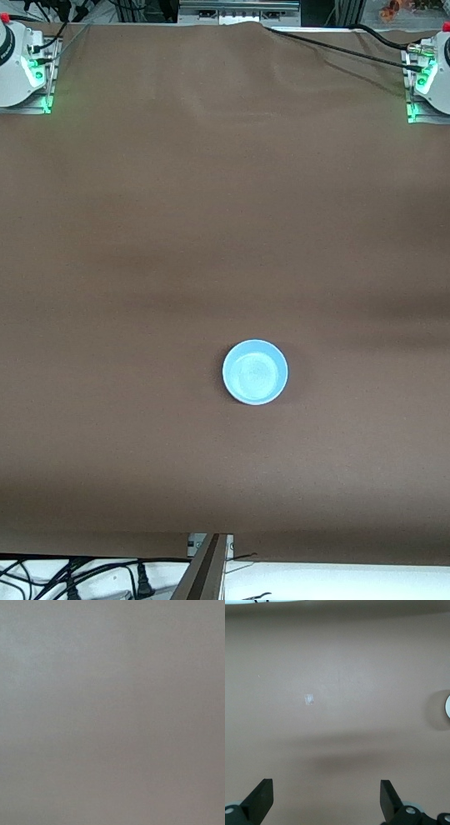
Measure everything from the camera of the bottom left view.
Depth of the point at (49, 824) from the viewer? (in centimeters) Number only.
60.3

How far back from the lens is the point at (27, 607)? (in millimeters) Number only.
567

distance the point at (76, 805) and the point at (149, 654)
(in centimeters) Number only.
26.8

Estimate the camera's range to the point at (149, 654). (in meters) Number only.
0.539

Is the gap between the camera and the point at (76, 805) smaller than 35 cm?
No.

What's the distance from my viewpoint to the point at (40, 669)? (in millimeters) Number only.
574

